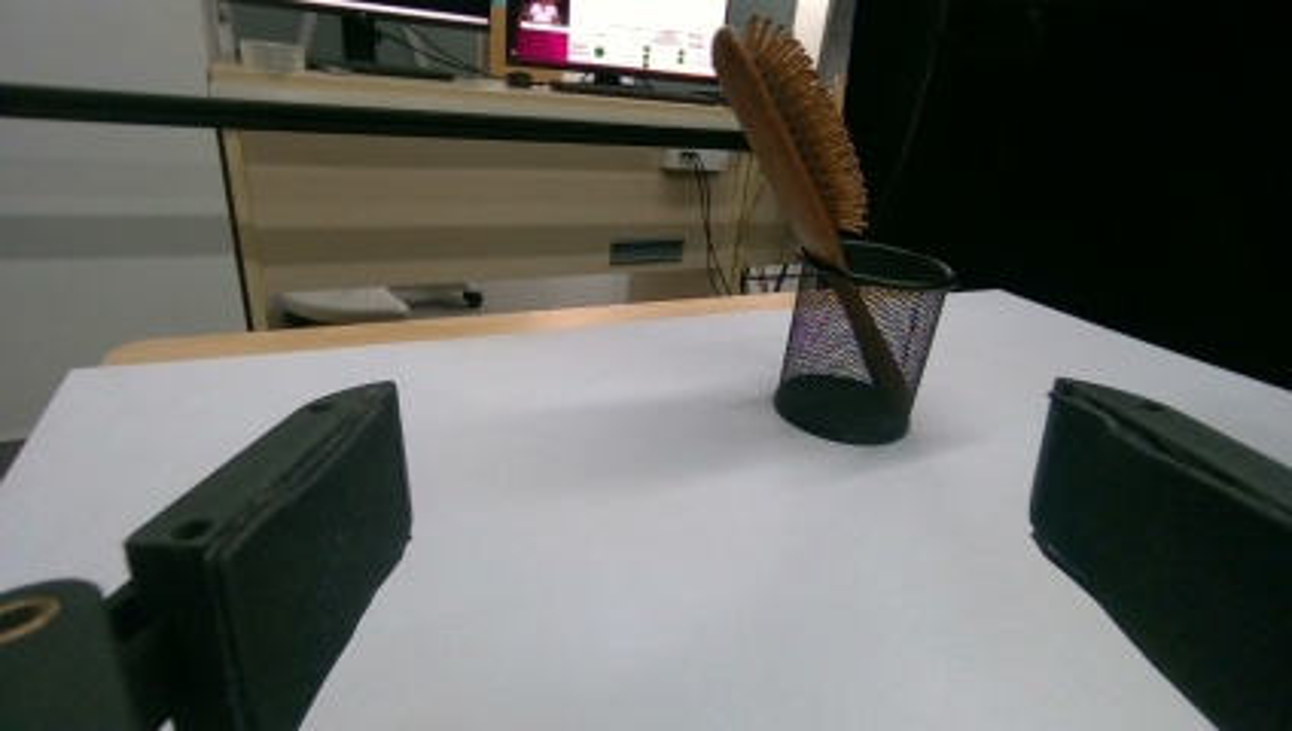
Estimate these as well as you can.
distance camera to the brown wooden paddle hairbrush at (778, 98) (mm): 313
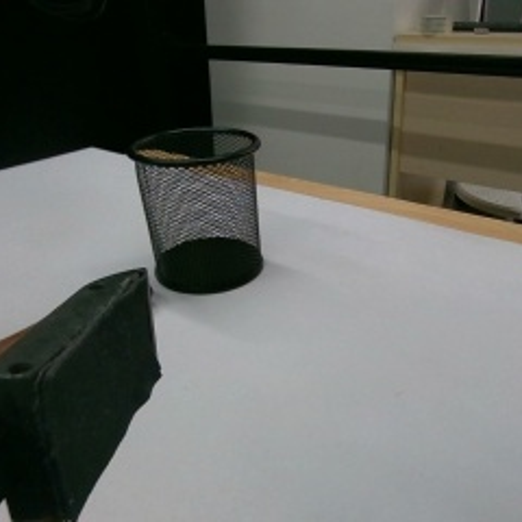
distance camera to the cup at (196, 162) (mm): 289
